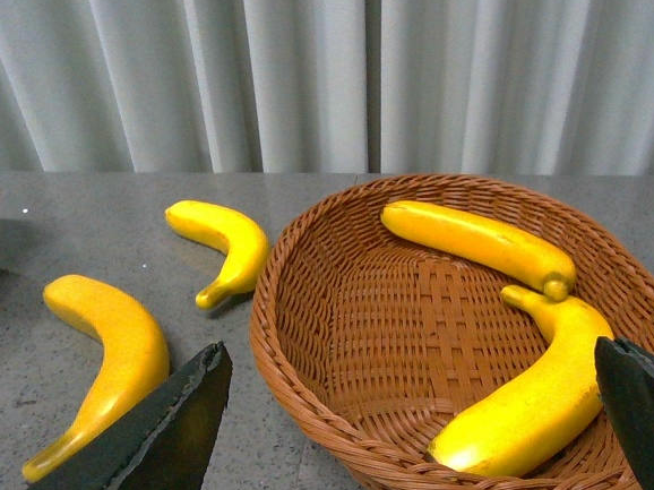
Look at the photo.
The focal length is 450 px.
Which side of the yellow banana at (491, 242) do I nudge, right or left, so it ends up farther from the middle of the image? left
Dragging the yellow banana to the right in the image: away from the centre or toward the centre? away from the centre
